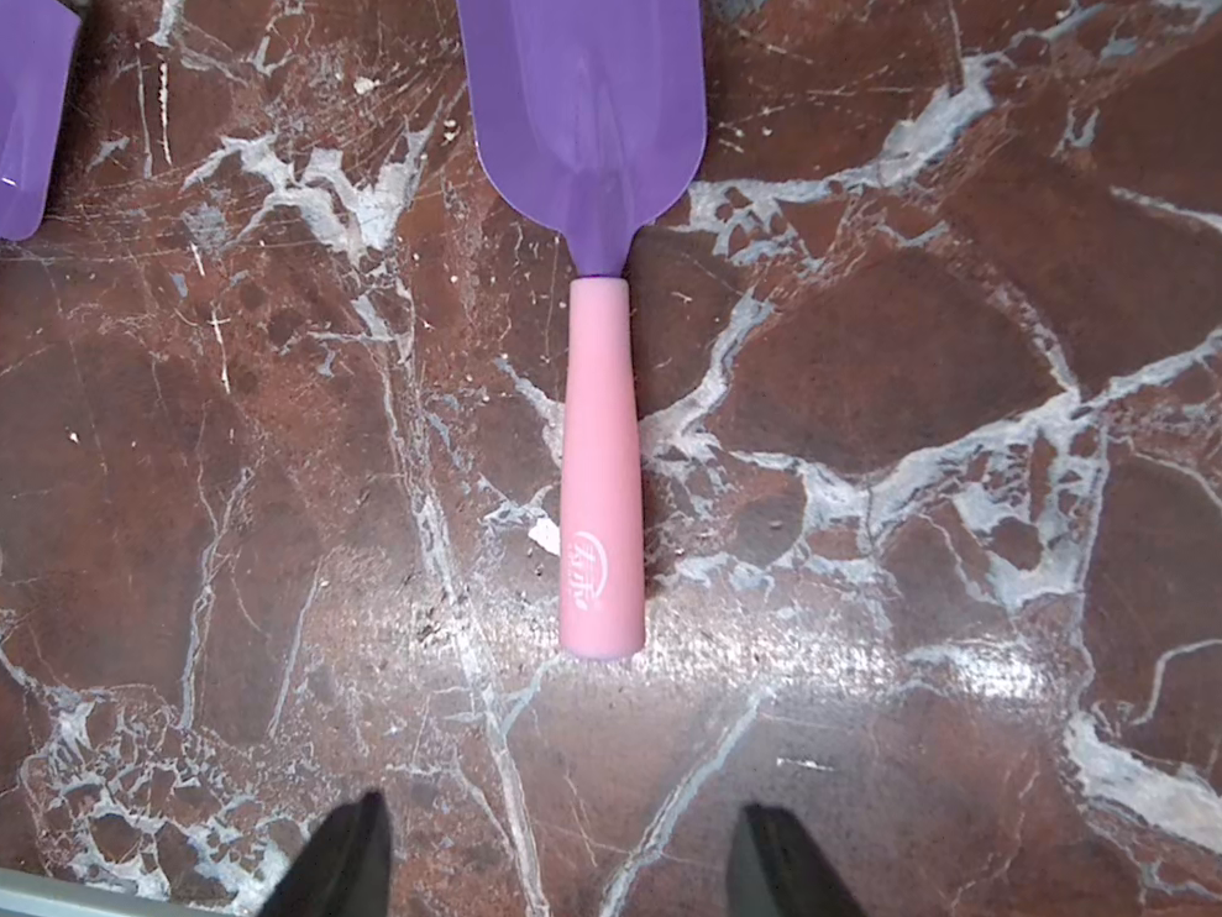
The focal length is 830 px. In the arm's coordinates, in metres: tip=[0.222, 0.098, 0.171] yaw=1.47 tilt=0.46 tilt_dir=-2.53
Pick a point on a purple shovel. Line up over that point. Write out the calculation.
Purple shovel: at (0, 32)
Where the gripper would land: (727, 475)
Offset right in the image ≈ -0.257 m
Offset up in the image ≈ 0.132 m
Image right, in the arm's axes = (cos(yaw), sin(yaw)) = (cos(1.47), sin(1.47)) = (0.101, 0.995)
Image up, in the arm's axes = (-sin(yaw), cos(yaw)) = (-0.995, 0.101)
Move = offset right · image right + offset up · image up = -0.257 · (0.101, 0.995) + 0.132 · (-0.995, 0.101) = (-0.157, -0.242) m
Target = tip + move = (0.222, 0.098) + (-0.157, -0.242) = (0.065, -0.144) m
Distance to move = √((-0.157)² + (-0.242)²) = 0.288 m
Lined up before the move (within 0.02 m)? 0.288 ≥ 0.02, so no
